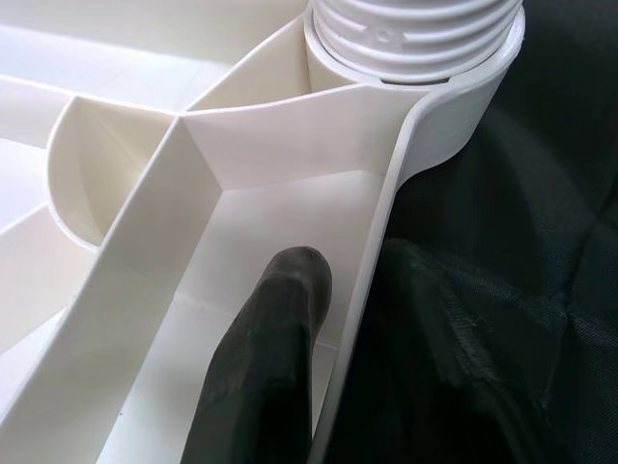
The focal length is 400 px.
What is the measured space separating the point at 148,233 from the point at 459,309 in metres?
0.083

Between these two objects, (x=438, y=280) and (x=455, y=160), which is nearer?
(x=438, y=280)

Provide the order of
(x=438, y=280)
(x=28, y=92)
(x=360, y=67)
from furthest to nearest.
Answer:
1. (x=28, y=92)
2. (x=360, y=67)
3. (x=438, y=280)

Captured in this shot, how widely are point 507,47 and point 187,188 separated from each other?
98 mm

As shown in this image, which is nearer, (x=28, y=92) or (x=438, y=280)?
(x=438, y=280)

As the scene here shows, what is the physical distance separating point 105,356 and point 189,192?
5.3cm

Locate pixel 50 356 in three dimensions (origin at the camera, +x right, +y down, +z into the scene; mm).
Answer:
(-57, 27, 83)

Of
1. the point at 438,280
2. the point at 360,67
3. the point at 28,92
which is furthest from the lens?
the point at 28,92

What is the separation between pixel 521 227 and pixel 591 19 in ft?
0.288

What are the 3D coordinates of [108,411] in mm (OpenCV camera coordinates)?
(-57, 49, 105)

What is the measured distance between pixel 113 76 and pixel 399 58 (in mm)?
131

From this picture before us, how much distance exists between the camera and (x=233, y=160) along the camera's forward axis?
0.416 feet

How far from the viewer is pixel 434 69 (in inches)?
3.59

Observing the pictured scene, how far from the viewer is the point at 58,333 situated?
8.4cm

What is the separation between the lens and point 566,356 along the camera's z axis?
0.306 ft

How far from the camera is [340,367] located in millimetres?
65

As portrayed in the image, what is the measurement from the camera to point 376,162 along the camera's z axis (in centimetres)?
12.2

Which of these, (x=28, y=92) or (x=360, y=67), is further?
(x=28, y=92)

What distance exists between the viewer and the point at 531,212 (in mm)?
112

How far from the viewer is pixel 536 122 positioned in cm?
12.5

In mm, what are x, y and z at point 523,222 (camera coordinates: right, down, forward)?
(60, -3, 111)

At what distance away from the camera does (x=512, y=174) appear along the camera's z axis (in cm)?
11.8

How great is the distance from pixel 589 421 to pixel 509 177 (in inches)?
2.66
